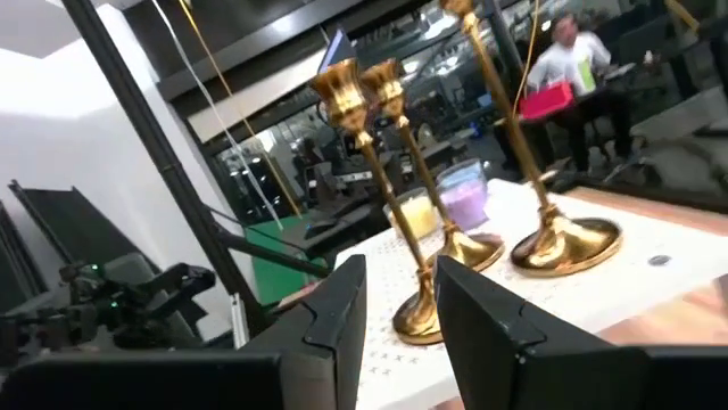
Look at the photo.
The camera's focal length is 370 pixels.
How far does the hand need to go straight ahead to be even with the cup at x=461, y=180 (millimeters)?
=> 288 mm
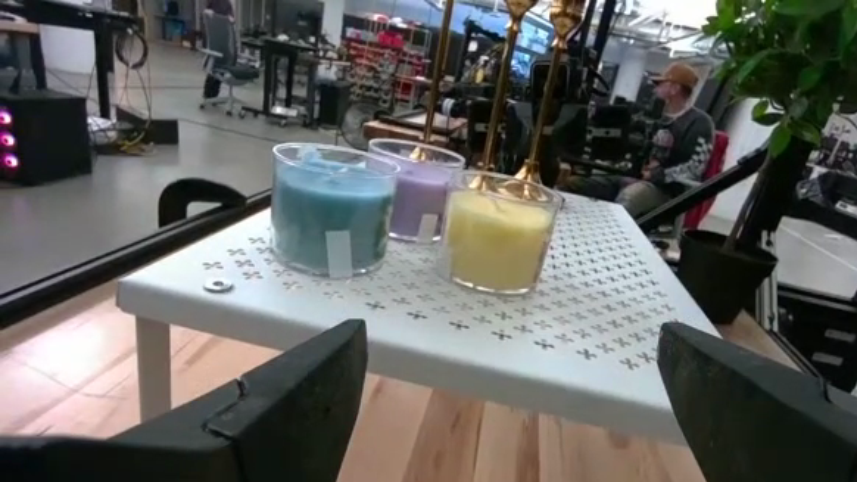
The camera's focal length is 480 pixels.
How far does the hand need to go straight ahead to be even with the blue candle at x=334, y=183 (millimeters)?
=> 89 mm
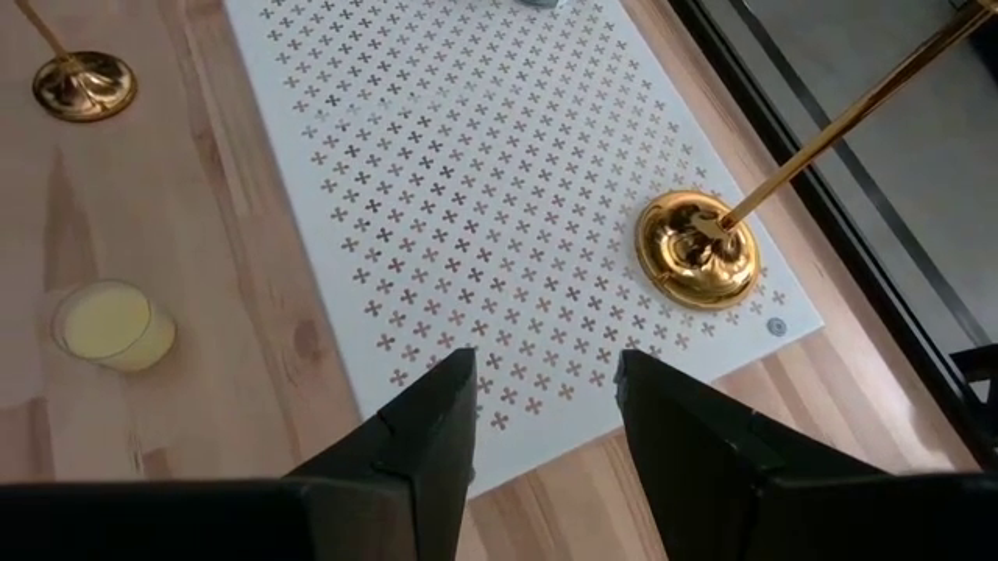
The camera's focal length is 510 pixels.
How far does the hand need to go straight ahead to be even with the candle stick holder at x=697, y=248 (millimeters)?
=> 142 mm
